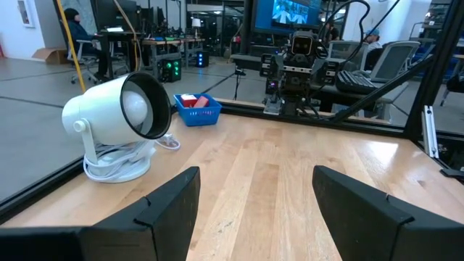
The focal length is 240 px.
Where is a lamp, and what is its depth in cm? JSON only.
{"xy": [117, 116], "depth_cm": 32.9}
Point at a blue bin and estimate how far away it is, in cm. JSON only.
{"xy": [197, 116], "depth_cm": 65.6}
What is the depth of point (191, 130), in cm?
64.4
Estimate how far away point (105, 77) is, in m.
4.185
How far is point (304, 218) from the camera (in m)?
0.357
